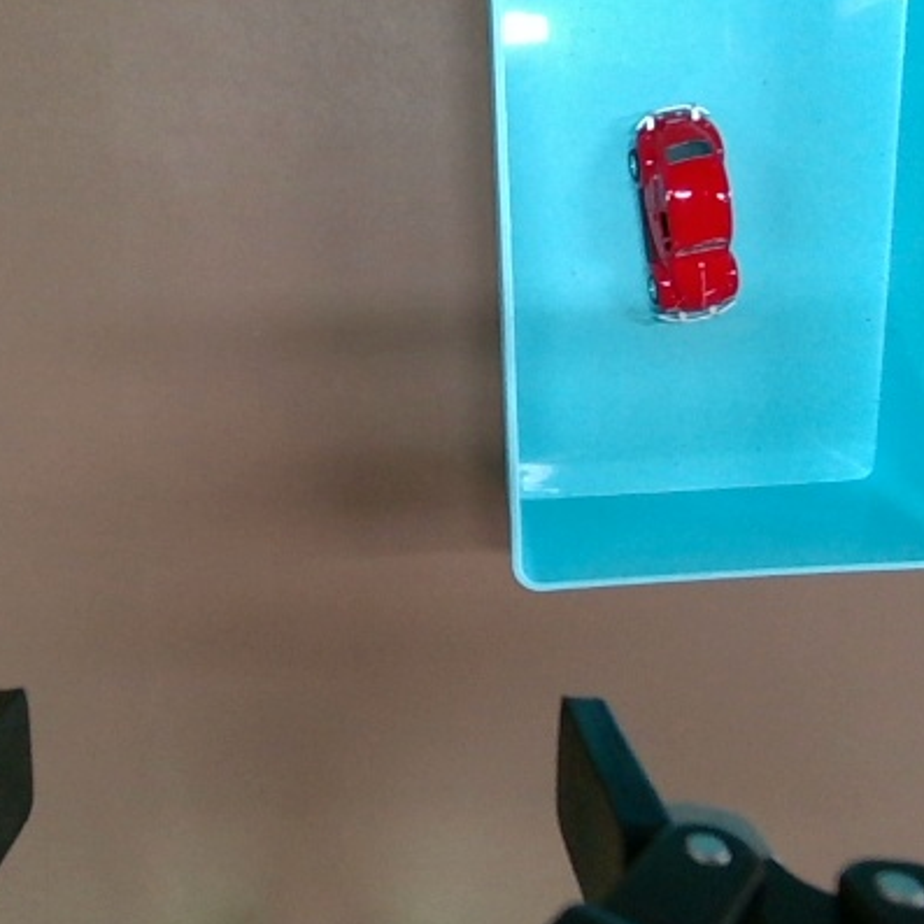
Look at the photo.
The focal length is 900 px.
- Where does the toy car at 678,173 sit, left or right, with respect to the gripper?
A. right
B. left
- A
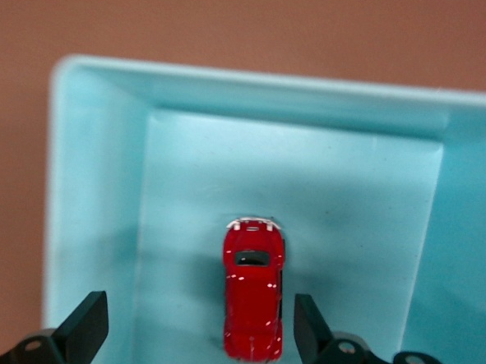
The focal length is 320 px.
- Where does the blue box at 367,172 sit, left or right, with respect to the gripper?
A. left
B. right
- B
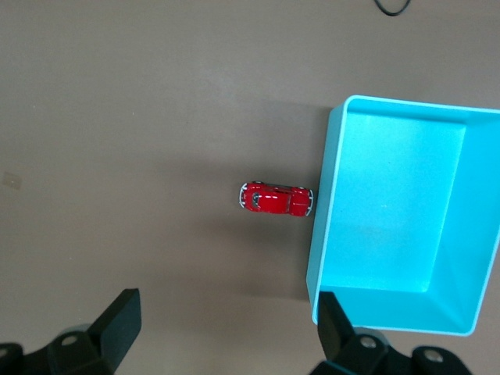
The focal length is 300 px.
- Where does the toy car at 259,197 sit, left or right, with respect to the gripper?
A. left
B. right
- B
